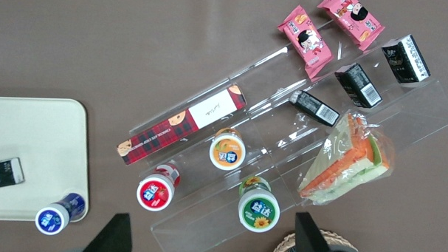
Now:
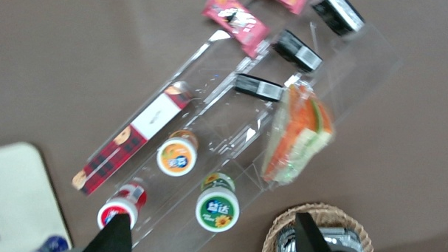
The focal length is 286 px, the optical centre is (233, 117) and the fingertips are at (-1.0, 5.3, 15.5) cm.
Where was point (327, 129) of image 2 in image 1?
[384, 164]
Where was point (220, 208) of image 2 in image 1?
[263, 210]
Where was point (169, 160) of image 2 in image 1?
[220, 153]
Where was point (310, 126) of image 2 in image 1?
[369, 157]
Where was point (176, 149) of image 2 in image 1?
[229, 144]
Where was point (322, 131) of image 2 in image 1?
[379, 165]
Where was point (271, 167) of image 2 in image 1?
[313, 185]
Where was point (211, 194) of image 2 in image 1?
[258, 195]
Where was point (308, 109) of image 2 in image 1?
[367, 141]
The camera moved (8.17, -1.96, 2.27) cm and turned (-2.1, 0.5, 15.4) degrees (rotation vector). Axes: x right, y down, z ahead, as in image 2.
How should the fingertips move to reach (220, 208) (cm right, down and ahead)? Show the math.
In image 1: (263, 210)
Lens distortion: small
Corrected for the turn = (263, 210) rotated by (2.1, -0.5, -15.4) degrees = (282, 188)
Disparity in x = 282 - 220 = 62 px
Pixels from centre = 282 - 233 = 49 px
Depth = (focal length * move right - pixels from centre * move ahead) / disparity = (286 * 8.17 - 49 * 2.27) / 62 = (2336.62 - 111.23) / 62 = 2225.39 / 62 = 35.9 cm
Right of the camera = (x - centre x) * depth / focal length = (220 - 233) * 35.9 / 286 = -1.6 cm
Down from the camera = (y - centre y) * depth / focal length = (208 - 117) * 35.9 / 286 = 11.4 cm
Offset = (right, down, depth) - fingertips = (-1.6, 11.4, 35.9) - (-1.0, 5.3, 15.5) = (-0.6, 6.1, 20.4) cm
Between the fingers? no
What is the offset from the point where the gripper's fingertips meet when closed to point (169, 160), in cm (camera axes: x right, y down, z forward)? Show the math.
In image 1: (220, 153)
Lens distortion: small
Corrected for the turn = (220, 153) rotated by (2.1, -0.5, -15.4) degrees = (226, 145)
Disparity in x = 226 - 169 = 57 px
Pixels from centre = 226 - 233 = -7 px
Depth = (focal length * move right - pixels from centre * move ahead) / disparity = (286 * 8.17 - (-7) * 2.27) / 57 = (2336.62 - (-15.89)) / 57 = 2352.51 / 57 = 41.3 cm
Right of the camera = (x - centre x) * depth / focal length = (169 - 233) * 41.3 / 286 = -9.2 cm
Down from the camera = (y - centre y) * depth / focal length = (160 - 117) * 41.3 / 286 = 6.2 cm
Offset = (right, down, depth) - fingertips = (-9.2, 6.2, 41.3) - (-1.0, 5.3, 15.5) = (-8.2, 0.9, 25.8) cm
Between the fingers? no
